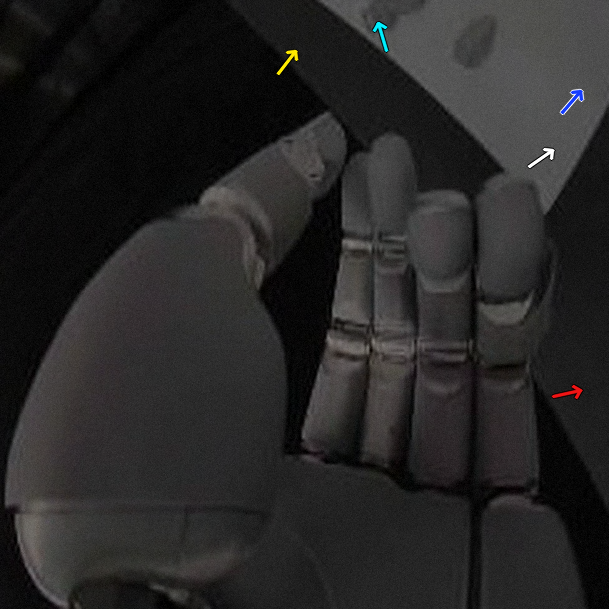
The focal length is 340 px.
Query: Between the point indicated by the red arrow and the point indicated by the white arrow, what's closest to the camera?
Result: the point indicated by the white arrow
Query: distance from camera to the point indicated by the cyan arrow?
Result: 21.0cm
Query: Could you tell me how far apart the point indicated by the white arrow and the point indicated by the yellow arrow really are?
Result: 43.4cm
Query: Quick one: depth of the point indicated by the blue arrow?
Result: 11.5cm
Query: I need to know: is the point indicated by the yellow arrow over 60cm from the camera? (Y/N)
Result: N
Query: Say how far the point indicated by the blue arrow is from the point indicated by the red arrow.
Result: 21.2cm
